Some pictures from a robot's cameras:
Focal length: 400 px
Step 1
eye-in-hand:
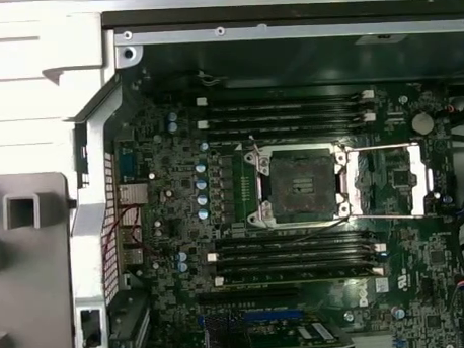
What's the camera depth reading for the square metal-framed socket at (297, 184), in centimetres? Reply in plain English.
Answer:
The square metal-framed socket at (297, 184) lies at roughly 36.9 cm from the camera.
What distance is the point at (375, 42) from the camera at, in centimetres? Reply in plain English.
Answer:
Relative to the camera, the point at (375, 42) sits at a depth of 24.5 cm.
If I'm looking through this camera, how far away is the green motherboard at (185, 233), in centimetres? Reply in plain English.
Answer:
From the look of it, the green motherboard at (185, 233) is 35.9 cm from the camera.
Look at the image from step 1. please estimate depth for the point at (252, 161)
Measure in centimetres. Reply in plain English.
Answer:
The estimated depth of the point at (252, 161) from the camera is 36.6 cm.
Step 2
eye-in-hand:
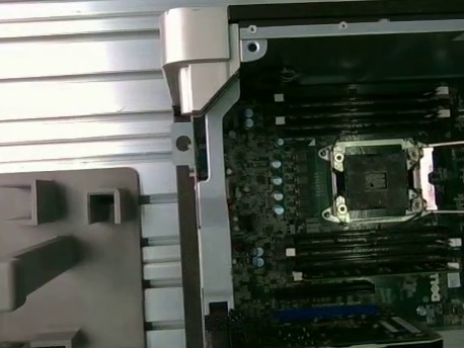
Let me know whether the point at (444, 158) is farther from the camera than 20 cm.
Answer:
Yep
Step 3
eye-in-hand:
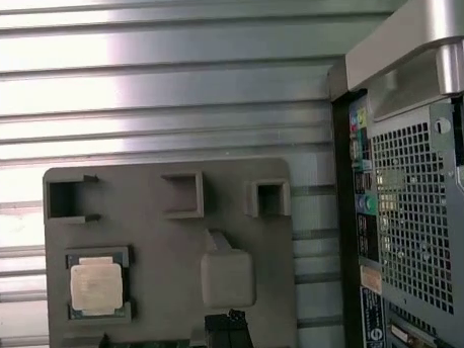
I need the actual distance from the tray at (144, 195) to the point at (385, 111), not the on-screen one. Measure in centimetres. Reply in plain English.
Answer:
As the crow flies, the tray at (144, 195) to the point at (385, 111) is 20.6 cm.
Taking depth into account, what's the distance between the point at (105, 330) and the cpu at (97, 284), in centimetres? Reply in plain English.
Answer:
The distance from the point at (105, 330) to the cpu at (97, 284) is 4.6 cm.
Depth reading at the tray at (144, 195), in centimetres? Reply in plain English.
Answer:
From the viewpoint of this photo, the tray at (144, 195) is 35.1 cm away.
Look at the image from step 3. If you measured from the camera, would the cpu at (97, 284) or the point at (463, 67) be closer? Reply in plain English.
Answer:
The cpu at (97, 284) and the point at (463, 67) differ in depth, and the closer of them is the point at (463, 67).
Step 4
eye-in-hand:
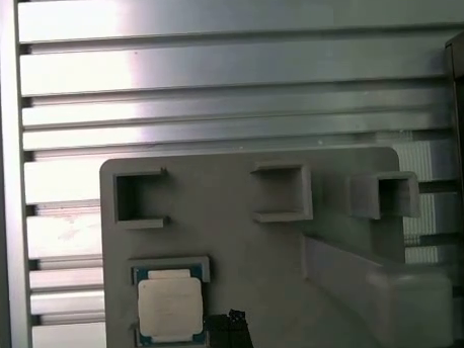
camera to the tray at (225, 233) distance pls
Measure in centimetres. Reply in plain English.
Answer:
The distance from the camera to the tray at (225, 233) is 28.9 cm.
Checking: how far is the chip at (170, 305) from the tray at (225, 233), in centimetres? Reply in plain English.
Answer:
The distance separating the chip at (170, 305) and the tray at (225, 233) is roughly 6.3 cm.
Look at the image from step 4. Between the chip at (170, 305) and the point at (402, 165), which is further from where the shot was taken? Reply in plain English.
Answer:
Depth comparison of the point at (402, 165) and the chip at (170, 305): the farther is the point at (402, 165).
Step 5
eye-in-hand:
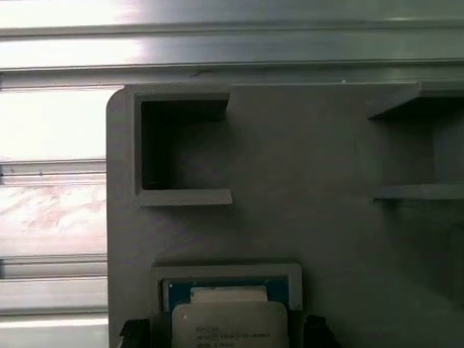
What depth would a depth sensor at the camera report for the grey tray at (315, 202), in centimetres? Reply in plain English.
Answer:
In this image, the depth of the grey tray at (315, 202) is roughly 16.8 cm.
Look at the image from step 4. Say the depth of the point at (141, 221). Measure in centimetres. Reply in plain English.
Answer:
Seen from the camera, the point at (141, 221) lies at a depth of 24.7 cm.
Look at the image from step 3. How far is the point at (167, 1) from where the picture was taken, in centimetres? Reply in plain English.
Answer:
From where the picture was taken, the point at (167, 1) is about 36.6 cm away.
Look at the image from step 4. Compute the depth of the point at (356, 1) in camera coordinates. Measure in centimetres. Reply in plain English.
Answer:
The distance between the camera and the point at (356, 1) comes out to 31.1 cm.
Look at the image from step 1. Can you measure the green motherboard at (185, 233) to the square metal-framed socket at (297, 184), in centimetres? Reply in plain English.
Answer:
The estimated distance from the square metal-framed socket at (297, 184) to the green motherboard at (185, 233) is 11.0 cm.
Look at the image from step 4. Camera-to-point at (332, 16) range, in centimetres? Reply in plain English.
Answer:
The range from the camera to the point at (332, 16) is 30.9 cm.
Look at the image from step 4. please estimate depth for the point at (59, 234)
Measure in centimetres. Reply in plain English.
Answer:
Seen from the camera, the point at (59, 234) lies at a depth of 28.4 cm.
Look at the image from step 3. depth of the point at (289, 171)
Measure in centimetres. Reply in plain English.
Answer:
The range from the camera to the point at (289, 171) is 37.1 cm.
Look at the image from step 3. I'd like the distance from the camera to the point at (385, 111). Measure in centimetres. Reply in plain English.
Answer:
The point at (385, 111) appears at a camera distance of 29.9 cm.
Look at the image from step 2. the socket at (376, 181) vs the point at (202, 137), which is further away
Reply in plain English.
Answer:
Between the socket at (376, 181) and the point at (202, 137), the one lying at greater depth is the socket at (376, 181).
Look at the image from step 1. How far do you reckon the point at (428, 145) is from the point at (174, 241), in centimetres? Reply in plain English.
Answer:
The Euclidean distance from the point at (428, 145) to the point at (174, 241) measures 25.0 cm.
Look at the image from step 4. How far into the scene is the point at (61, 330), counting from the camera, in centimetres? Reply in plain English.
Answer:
From the lens, the point at (61, 330) is about 28.1 cm away.
